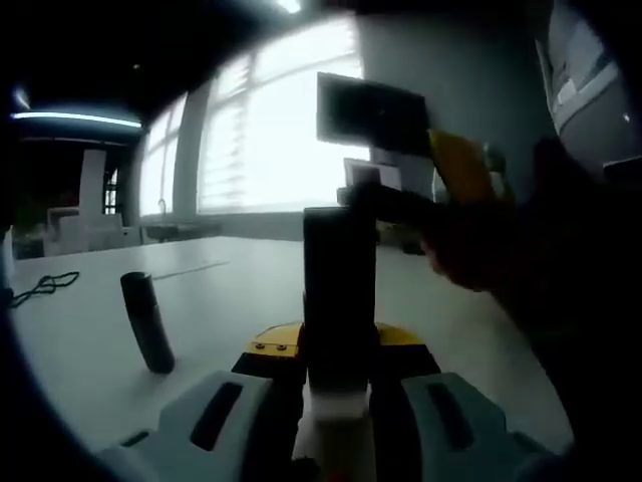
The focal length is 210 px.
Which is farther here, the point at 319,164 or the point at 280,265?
the point at 319,164

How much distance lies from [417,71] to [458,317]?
144.4cm

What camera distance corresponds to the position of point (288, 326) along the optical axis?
0.109 meters

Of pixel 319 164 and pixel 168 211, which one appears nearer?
pixel 319 164

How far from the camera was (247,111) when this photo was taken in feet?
5.293

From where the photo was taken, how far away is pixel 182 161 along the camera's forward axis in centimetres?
208.1

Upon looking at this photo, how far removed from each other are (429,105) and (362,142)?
22.69 inches

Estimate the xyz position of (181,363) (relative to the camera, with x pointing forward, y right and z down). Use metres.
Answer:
(0.137, -0.140, 0.124)

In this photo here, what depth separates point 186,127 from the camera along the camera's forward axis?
203.1 centimetres

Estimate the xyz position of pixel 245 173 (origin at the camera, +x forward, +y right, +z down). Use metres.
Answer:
(1.660, -0.699, -0.505)

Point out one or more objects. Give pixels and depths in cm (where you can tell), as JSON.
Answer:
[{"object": "black cable", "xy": [40, 286]}, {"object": "dark cosmetic bottle", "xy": [341, 286], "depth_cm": 9.7}, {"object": "white table", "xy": [231, 291], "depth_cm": 33.6}]

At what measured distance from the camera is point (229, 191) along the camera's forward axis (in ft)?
5.769

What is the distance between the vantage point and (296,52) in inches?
53.92

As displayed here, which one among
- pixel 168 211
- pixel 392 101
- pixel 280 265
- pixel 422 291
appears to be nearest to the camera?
pixel 422 291

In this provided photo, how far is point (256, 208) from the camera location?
1.643 metres

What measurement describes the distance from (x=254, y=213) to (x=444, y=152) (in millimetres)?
1695

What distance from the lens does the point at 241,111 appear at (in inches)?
64.66

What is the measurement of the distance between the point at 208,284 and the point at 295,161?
4.126 feet
